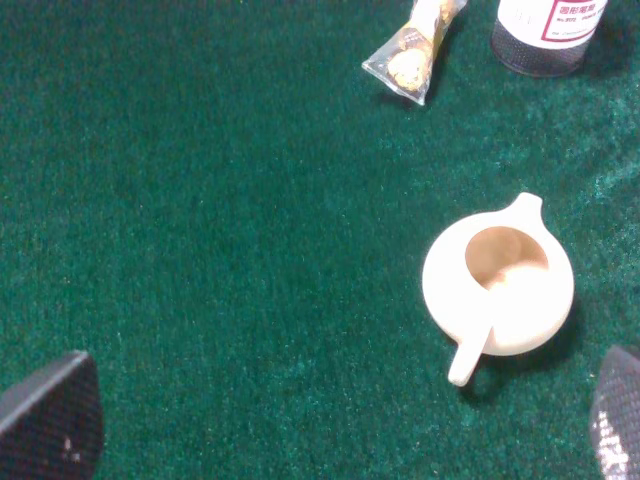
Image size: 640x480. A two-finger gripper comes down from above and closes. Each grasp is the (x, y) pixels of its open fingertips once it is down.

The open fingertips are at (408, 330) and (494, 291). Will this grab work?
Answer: Yes

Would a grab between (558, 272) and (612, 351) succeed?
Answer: No

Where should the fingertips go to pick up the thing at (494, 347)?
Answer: [[497, 287], [544, 372]]

